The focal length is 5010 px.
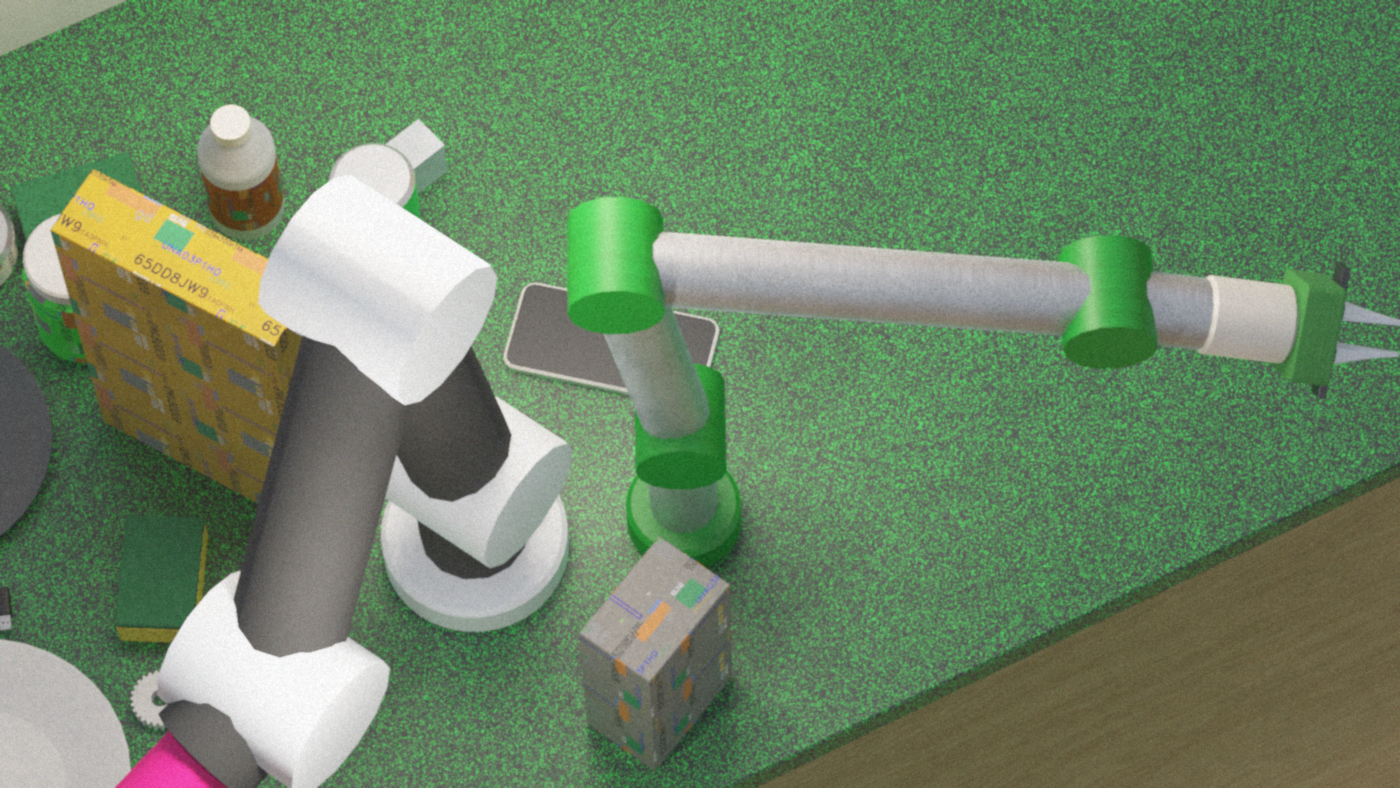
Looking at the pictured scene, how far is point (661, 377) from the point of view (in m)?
3.566

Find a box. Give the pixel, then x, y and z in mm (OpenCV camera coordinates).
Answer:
[657,653], at (-31, 187, 3610)

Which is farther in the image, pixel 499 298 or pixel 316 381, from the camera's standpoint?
pixel 499 298

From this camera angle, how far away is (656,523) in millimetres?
3807

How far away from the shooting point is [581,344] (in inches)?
153.73

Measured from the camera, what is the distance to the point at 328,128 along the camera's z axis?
157.54 inches

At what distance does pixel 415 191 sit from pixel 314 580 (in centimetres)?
56.8

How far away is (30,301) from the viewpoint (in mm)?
3863

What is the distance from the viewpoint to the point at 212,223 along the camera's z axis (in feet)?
13.010

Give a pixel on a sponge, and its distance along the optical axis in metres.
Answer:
(160, 576), 3.797 metres

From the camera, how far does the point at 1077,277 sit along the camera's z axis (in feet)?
11.531

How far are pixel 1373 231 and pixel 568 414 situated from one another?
652 millimetres

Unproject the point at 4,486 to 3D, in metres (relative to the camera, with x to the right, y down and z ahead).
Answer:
(-0.536, 0.071, 3.856)

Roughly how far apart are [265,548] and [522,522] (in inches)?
14.48

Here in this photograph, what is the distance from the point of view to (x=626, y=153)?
13.083 feet

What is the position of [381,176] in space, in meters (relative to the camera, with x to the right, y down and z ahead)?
(-0.244, -0.167, 3.843)

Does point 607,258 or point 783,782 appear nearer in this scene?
point 607,258

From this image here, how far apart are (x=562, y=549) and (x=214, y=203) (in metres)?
0.402

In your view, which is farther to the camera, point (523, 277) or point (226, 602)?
point (523, 277)
